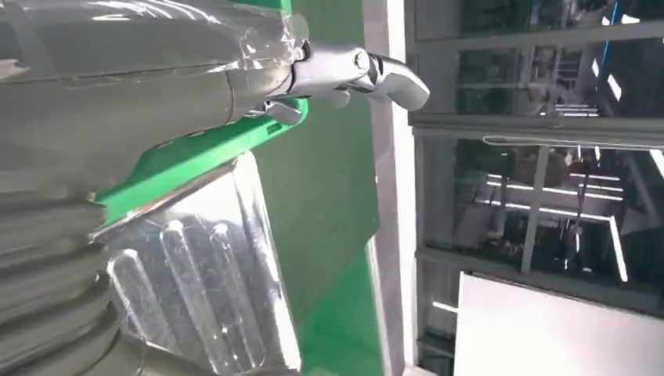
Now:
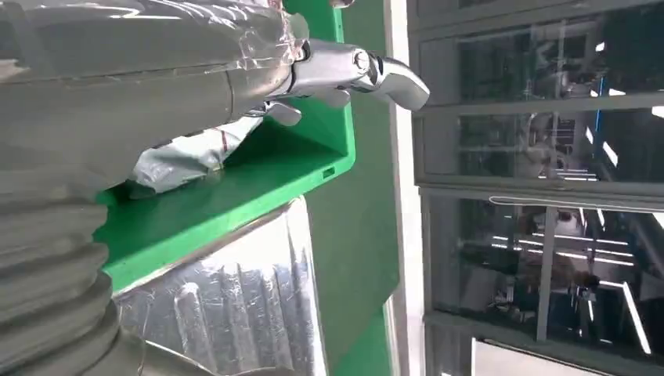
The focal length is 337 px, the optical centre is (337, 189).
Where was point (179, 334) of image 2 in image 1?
[122, 295]
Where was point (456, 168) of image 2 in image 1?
[453, 106]
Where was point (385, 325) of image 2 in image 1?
[368, 265]
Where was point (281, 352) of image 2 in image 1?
[240, 303]
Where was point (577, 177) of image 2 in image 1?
[577, 113]
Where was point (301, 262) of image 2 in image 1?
[253, 218]
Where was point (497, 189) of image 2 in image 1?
[492, 129]
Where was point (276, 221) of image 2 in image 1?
[222, 178]
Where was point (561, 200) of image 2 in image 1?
[557, 139]
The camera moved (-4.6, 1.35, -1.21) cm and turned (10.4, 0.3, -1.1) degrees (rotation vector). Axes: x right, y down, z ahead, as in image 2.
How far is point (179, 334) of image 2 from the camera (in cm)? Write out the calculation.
In image 1: (122, 295)
Lens distortion: small
Without the rotation = (122, 295) rotated by (-10.4, -0.3, 1.1) degrees = (100, 363)
Disparity in x = 100 - 179 = -79 px
Pixels from centre = 100 - 337 = -237 px
Depth = (focal length × move right - pixels from centre × move ahead) / disparity = (337 × (-4.6) - (-237) × (-1.21)) / (-79) = (-1550.2 - 286.77) / (-79) = -1836.97 / (-79) = 23.3 cm
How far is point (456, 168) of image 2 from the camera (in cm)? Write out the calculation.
In image 1: (453, 106)
Lens distortion: small
Without the rotation = (453, 106) rotated by (-10.4, -0.3, 1.1) degrees = (449, 171)
Disparity in x = 449 - 456 = -7 px, too small to triangulate
Depth ≈ 180.9 cm
